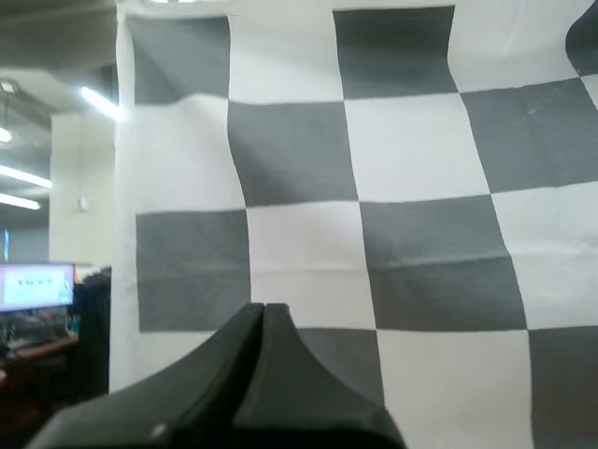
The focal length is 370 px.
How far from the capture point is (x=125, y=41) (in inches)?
20.83

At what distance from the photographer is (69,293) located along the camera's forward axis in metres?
3.338

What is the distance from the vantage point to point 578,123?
16.93 inches

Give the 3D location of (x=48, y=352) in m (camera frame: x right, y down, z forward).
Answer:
(-1.797, 0.895, 2.509)

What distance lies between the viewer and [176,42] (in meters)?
0.513

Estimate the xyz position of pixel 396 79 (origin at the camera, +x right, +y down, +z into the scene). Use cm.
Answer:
(12.3, -19.6, 49.0)

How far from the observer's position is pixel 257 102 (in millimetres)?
483

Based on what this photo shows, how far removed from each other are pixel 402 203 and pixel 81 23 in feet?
8.742

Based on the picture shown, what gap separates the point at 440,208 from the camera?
1.372 feet

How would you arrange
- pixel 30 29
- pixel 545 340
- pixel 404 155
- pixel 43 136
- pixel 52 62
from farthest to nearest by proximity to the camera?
pixel 43 136 > pixel 52 62 > pixel 30 29 > pixel 404 155 > pixel 545 340

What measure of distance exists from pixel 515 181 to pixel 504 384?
0.227 meters

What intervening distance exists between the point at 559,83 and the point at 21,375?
339.2 cm

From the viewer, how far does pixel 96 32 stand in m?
2.314

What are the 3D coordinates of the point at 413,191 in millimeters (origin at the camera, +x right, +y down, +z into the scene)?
(127, -38, 428)

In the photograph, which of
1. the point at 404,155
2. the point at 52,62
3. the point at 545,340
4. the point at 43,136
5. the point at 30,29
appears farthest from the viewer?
the point at 43,136

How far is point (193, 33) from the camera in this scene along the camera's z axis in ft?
1.688

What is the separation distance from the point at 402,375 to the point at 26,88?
3928mm

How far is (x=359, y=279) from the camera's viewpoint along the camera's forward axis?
0.418 metres

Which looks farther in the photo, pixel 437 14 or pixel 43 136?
pixel 43 136

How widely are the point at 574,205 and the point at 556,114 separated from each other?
0.122 metres

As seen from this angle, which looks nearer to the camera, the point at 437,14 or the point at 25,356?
the point at 437,14

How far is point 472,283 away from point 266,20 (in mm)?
443
